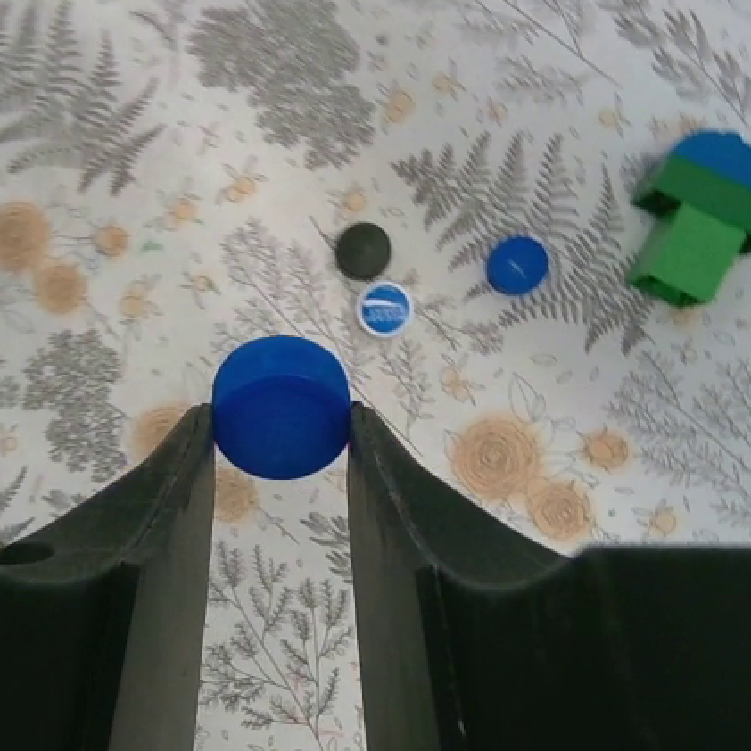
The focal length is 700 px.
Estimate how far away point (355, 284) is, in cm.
37.5
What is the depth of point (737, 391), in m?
0.35
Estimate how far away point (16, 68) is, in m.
0.40
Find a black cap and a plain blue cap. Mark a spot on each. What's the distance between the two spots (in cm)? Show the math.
Black cap: at (364, 243), depth ≈ 36.4 cm
Plain blue cap: at (280, 389), depth ≈ 13.9 cm
Difference across the image ≈ 7.0 cm
Depth difference = 36.4 - 13.9 = 22.5 cm
Distance = sqrt(difference across the image^2 + depth difference^2) = sqrt(7.0^2 + 22.5^2) = 23.6 cm
